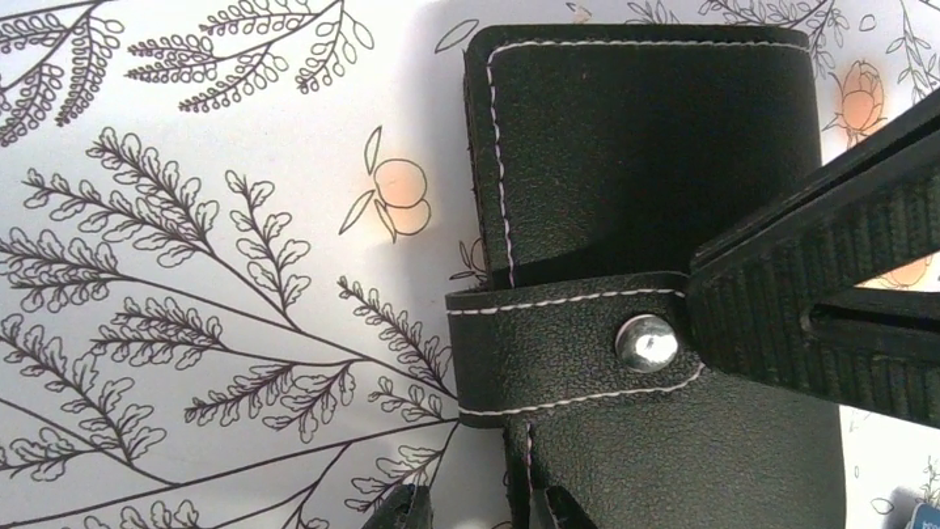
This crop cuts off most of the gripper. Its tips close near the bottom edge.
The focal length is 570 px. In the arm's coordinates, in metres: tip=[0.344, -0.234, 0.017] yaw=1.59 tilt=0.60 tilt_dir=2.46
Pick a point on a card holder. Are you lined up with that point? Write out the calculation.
Card holder: at (643, 125)
Spot straight below the gripper: (460, 501)
Error right in the image ≈ 0.026 m
Error up in the image ≈ 0.066 m
Image right, in the arm's axes = (cos(yaw), sin(yaw)) = (cos(1.59), sin(1.59)) = (-0.019, 1.000)
Image up, in the arm's axes = (-sin(yaw), cos(yaw)) = (-1.000, -0.019)
Move = error right × image right + error up × image up = 0.026 × (-0.019, 1.000) + 0.066 × (-1.000, -0.019) = (-0.066, 0.025) m
New position = tip + move = (0.344, -0.234) + (-0.066, 0.025) = (0.278, -0.209) m
Length of the move = √((-0.066)² + 0.025²) = 0.071 m
Lined up (within 0.02 m)? 0.071 ≥ 0.02, so no
